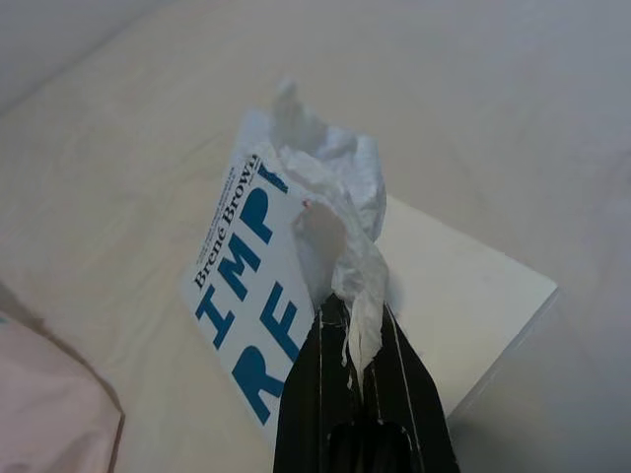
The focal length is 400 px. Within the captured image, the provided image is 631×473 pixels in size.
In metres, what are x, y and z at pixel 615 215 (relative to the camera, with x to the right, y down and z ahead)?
(0.124, -0.008, 0.164)

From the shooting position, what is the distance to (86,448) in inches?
9.01

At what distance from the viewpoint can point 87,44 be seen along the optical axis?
857 millimetres

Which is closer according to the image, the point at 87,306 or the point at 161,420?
the point at 161,420

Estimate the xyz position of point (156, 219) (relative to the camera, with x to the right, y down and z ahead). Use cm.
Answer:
(-13.2, -1.3, 33.3)

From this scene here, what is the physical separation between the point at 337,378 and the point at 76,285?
0.336 metres

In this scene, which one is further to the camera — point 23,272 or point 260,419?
point 23,272

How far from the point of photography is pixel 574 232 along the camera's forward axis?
0.543 feet

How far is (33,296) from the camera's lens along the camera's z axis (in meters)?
0.363

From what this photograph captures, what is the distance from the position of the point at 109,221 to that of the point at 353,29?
0.280 m

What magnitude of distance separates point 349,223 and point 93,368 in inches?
9.99

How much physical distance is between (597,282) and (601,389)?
0.040 m

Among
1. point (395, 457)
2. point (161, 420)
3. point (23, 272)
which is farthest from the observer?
point (23, 272)

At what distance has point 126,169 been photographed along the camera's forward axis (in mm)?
417

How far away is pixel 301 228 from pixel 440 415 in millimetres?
53

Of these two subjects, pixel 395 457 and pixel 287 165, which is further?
pixel 287 165

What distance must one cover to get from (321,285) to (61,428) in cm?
22.6

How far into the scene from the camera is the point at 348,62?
1.064 feet

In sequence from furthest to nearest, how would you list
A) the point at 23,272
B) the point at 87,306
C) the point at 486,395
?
the point at 23,272
the point at 87,306
the point at 486,395

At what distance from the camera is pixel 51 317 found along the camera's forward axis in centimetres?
32.8

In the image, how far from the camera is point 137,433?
220mm

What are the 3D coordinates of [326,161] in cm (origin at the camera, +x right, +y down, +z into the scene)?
(0.3, -2.0, 10.9)

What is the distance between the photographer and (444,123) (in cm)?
23.4
